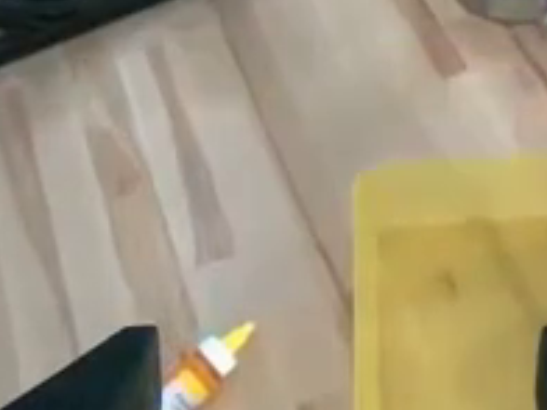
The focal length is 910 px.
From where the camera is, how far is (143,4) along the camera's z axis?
0.827 meters

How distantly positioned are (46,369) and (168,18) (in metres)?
0.339

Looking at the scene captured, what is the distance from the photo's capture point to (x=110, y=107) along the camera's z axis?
0.773m

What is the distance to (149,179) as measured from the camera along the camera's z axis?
0.722 metres

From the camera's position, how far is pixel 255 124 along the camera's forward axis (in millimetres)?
731

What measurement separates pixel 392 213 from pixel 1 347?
30.2cm

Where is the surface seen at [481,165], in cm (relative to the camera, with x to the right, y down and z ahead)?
(13.6, -2.5, 59.1)

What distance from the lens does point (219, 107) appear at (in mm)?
748

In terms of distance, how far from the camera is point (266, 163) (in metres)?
0.708

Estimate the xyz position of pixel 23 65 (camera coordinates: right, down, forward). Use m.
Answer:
(-0.226, -0.126, 0.822)

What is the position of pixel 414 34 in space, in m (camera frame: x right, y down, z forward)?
(0.116, -0.140, 0.748)

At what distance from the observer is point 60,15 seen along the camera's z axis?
0.808 m

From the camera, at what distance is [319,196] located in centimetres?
68.0

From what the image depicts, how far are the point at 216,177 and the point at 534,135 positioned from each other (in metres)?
0.243

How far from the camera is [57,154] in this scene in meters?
0.755

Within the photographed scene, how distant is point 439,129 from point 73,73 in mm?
329

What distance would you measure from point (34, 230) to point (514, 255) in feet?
1.207

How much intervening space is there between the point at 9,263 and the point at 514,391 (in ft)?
1.279
